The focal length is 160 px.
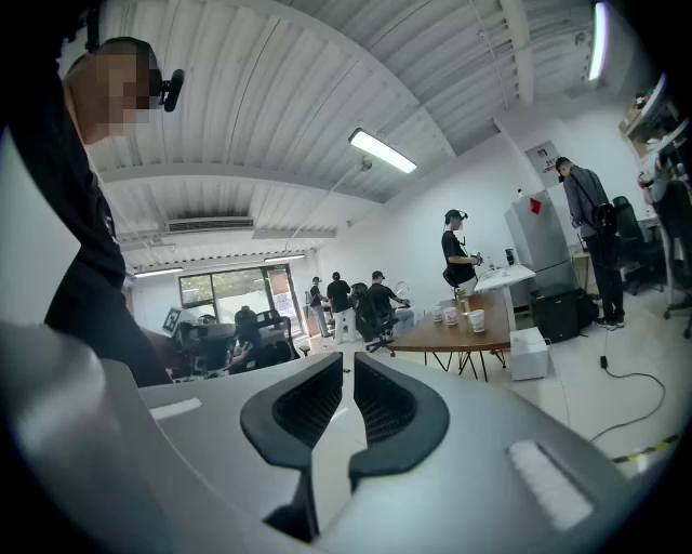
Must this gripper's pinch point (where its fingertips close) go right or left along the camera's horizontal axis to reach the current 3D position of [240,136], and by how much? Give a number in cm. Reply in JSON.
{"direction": "left", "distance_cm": 114.3}

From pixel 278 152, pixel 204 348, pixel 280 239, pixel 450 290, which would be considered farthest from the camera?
pixel 280 239

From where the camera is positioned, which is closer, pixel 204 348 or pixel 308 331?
pixel 204 348

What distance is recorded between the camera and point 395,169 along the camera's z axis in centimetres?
254.4

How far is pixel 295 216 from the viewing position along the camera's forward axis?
3.344 meters

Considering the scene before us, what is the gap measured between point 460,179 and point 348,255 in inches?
121.72

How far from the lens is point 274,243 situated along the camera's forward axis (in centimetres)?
436.9

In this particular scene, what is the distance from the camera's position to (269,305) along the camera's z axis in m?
4.858

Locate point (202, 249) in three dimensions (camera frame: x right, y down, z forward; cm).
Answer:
(-356.3, -58.4, 319.3)

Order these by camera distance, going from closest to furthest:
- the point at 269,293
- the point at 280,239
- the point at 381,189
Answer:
1. the point at 381,189
2. the point at 280,239
3. the point at 269,293

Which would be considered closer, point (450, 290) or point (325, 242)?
point (450, 290)

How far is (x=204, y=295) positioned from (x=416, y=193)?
5.885 m

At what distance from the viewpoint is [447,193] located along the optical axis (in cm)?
235.2

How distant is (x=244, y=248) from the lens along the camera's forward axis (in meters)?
3.991

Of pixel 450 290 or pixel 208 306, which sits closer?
pixel 450 290

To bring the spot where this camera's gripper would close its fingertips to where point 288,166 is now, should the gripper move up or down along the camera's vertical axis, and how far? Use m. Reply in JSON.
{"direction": "up", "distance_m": 1.520}

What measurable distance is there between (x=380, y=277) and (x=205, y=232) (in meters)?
2.956

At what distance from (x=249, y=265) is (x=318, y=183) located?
145.63 inches

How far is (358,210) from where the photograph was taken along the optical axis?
12.514 feet

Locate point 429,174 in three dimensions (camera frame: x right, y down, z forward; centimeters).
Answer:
(148.9, -179.3, 251.8)

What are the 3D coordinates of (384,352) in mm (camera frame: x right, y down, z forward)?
(576, 1251, 2394)

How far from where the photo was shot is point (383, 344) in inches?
97.41

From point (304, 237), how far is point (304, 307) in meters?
2.353

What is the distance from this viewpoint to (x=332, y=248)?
4934mm

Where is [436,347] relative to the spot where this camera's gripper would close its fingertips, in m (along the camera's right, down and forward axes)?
(0.419, 0.295, 0.559)

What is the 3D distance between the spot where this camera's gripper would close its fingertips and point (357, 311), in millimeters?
2251

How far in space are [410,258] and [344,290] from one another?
4.975ft
